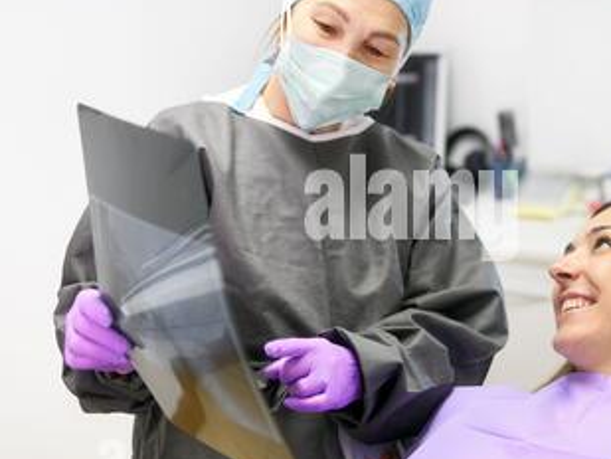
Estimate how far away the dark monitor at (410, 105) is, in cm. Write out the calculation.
Endpoints: (438, 52), (438, 155)
Actual span ~ 33.4 cm
Span in the image = 155 - 52 = 103 px
Focal length ~ 930 px
Distance from the camera = focal length * actual span / span in the image = 930 * 33.4 / 103 = 301.6 cm
